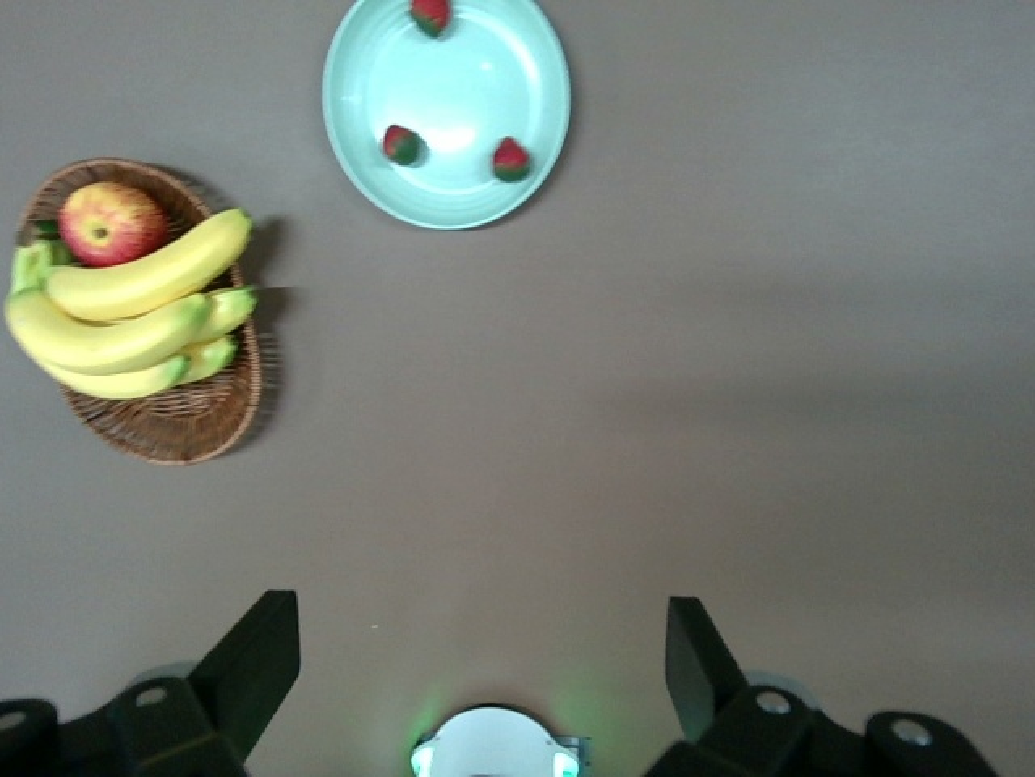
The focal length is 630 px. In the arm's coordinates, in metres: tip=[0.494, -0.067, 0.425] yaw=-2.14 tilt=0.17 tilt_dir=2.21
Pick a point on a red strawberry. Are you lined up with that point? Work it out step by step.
Red strawberry: pixel (511, 162)
Going straight down, the gripper lands at: (539, 349)
Error right in the picture ≈ -0.019 m
Error up in the picture ≈ 0.159 m
Picture right, in the arm's axes = (cos(yaw), sin(yaw)) = (cos(-2.14), sin(-2.14)) = (-0.539, -0.842)
Picture up, in the arm's axes = (-sin(yaw), cos(yaw)) = (0.842, -0.539)
Move = error right * picture right + error up * picture up = -0.019 * (-0.539, -0.842) + 0.159 * (0.842, -0.539) = (0.144, -0.070) m
Target = tip + move = (0.494, -0.067) + (0.144, -0.070) = (0.638, -0.137) m
Distance to move = sqrt(0.144^2 + (-0.070)^2) = 0.160 m
Lined up (within 0.02 m)? 0.160 >= 0.02, so no
